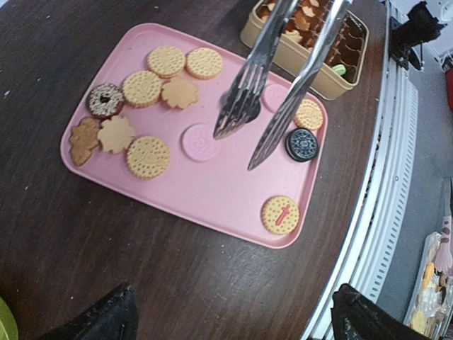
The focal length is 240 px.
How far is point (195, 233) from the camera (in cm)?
26.4
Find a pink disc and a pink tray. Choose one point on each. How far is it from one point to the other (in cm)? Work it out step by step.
Pink disc: pixel (200, 146), depth ~ 27.2 cm
Pink tray: pixel (214, 194), depth ~ 27.2 cm
Offset in the image plane ~ 5.7 cm
Depth offset = 27.2 - 27.2 = 0.0 cm
Straight-line distance = sqrt(offset in the image plane**2 + depth offset**2) = sqrt(5.7**2 + 0.0**2) = 5.7 cm
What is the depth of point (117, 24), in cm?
26.7
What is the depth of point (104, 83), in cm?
23.7
